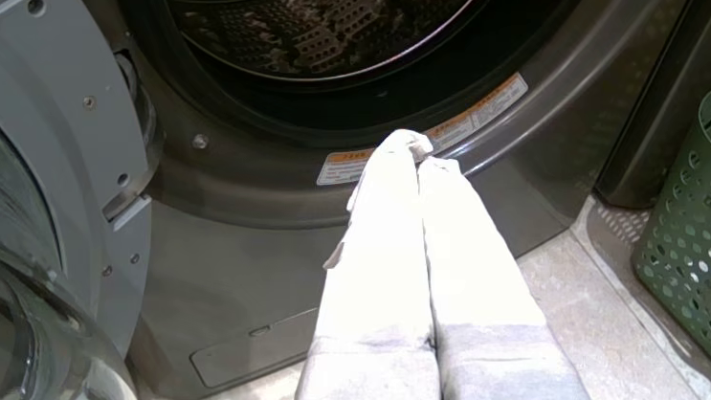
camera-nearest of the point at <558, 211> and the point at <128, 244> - The point at <128, 244>
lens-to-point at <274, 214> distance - 24.2 inches
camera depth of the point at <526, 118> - 27.7 inches
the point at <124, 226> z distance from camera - 16.2 inches
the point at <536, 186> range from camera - 32.0 inches
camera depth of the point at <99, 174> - 14.6 inches
